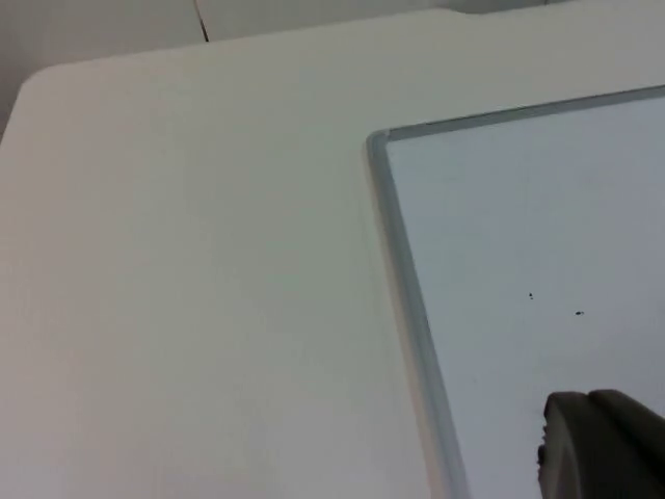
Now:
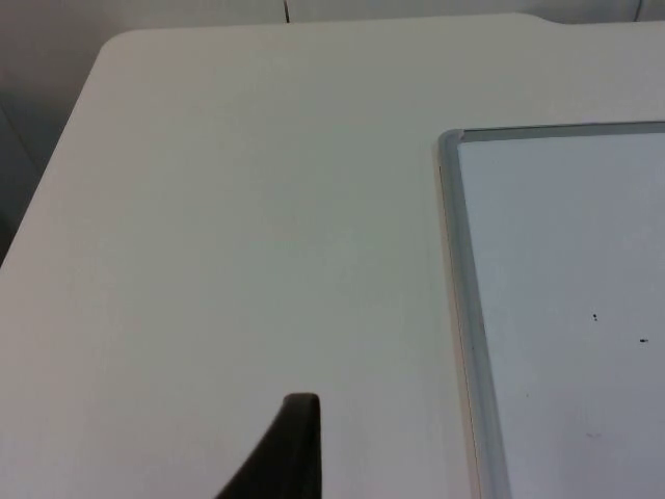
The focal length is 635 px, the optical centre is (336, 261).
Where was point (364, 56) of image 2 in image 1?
[286, 67]
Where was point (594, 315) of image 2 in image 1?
[530, 294]
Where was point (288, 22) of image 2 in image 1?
[207, 41]
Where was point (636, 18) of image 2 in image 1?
[546, 2]
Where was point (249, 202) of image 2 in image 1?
[185, 226]
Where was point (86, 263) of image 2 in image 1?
[23, 309]
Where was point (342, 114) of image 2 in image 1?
[270, 127]
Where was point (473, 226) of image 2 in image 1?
[408, 223]
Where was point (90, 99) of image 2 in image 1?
[13, 140]
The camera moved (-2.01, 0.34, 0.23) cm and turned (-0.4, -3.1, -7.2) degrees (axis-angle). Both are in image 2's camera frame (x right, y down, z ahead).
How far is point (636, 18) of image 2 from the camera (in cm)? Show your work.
In image 1: (546, 2)
Lens distortion: small
Without the rotation = (546, 2) rotated by (0.4, 3.1, 7.2) degrees = (618, 23)
Disparity in x = 618 - 636 = -18 px
Pixels from centre = 618 - 336 = 282 px
Depth = (focal length × move right - pixels from centre × move ahead) / disparity = (635 × (-2.01) - 282 × 0.23) / (-18) = (-1276.35 - 64.86) / (-18) = -1341.21 / (-18) = 74.5 cm
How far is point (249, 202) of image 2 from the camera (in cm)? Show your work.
In image 1: (185, 226)
Lens distortion: small
Without the rotation = (185, 226) rotated by (0.4, 3.1, 7.2) degrees = (226, 206)
Disparity in x = 226 - 249 = -23 px
Pixels from centre = 226 - 336 = -110 px
Depth = (focal length × move right - pixels from centre × move ahead) / disparity = (635 × (-2.01) - (-110) × 0.23) / (-23) = (-1276.35 - (-25.3)) / (-23) = -1251.05 / (-23) = 54.4 cm
